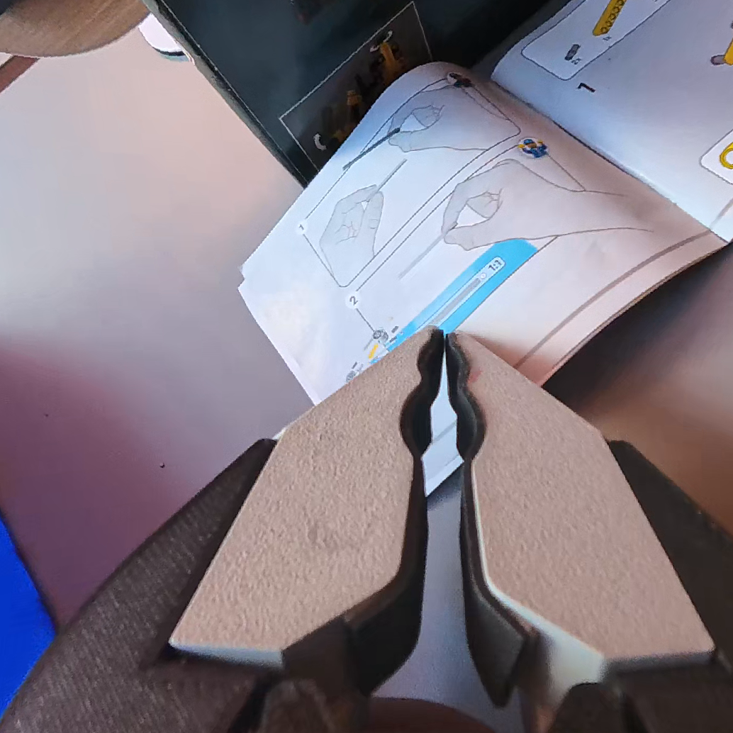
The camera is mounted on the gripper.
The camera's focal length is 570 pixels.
So how far away from us is the booklet at x=614, y=149 in this picture? Answer in a sentence. -> The booklet at x=614, y=149 sits about 0.165 metres away.
how far pixel x=354, y=323 from the booklet at x=614, y=149
Answer in a sentence. -> They're about 0.094 metres apart.
Which is at less depth: pixel x=34, y=198 or pixel x=410, y=248? Answer in a sentence. -> Pixel x=410, y=248 is nearer the lens.
I need to know: is pixel x=156, y=350 over 0.1 metres from the camera? (yes/no) -> yes
Determine whether pixel x=521, y=252 is positioned at a distance of less than 0.3 metres from the camera. (yes/no) -> yes
Give the 3D distance separating pixel x=520, y=400 and pixel x=410, y=248. Answer in a sentence. -> It comes to 0.077 metres.
what is distance of pixel x=520, y=400 to the camera
Tell me briefly. -> Around 0.102 metres.
